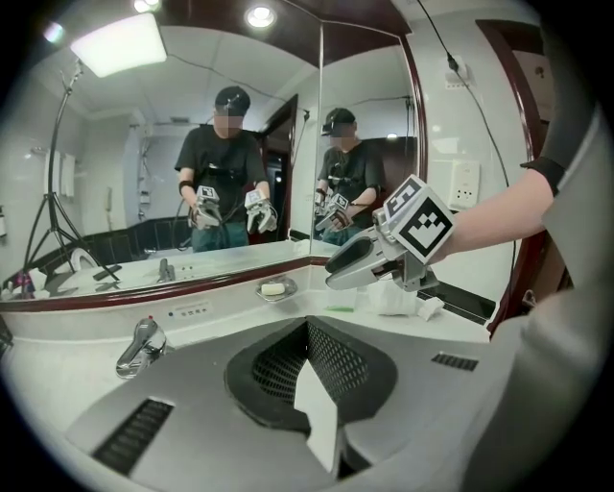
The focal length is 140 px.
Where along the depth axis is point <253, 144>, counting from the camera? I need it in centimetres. 80.2 cm from the camera.
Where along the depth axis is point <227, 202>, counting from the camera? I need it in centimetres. 82.5 cm from the camera.
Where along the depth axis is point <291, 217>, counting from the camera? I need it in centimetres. 106.3 cm from the camera.
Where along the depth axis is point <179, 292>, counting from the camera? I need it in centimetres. 25.9 cm from the camera.
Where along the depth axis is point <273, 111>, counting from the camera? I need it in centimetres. 109.0 cm from the camera.
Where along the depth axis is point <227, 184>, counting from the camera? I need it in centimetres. 79.0 cm from the camera.
